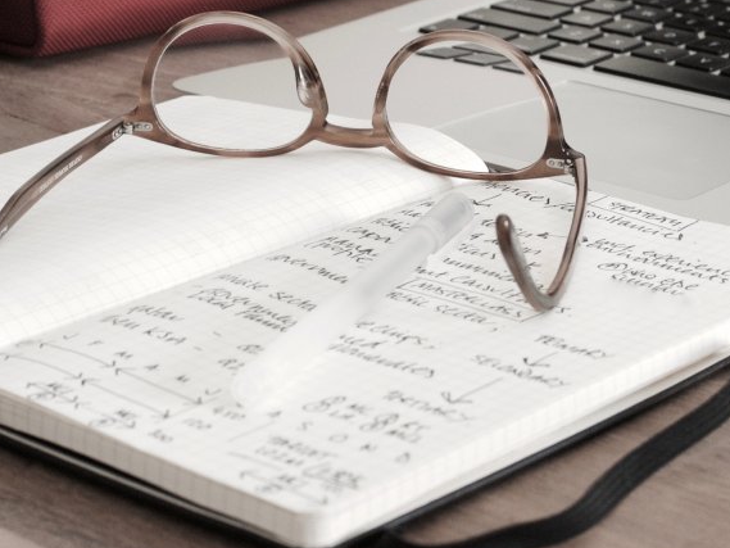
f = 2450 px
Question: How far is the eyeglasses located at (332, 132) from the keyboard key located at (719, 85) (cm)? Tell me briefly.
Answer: 15.0 cm

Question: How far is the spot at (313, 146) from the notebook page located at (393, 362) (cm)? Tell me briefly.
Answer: 13.1 cm

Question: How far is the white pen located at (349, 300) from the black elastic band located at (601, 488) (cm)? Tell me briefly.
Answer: 7.4 cm

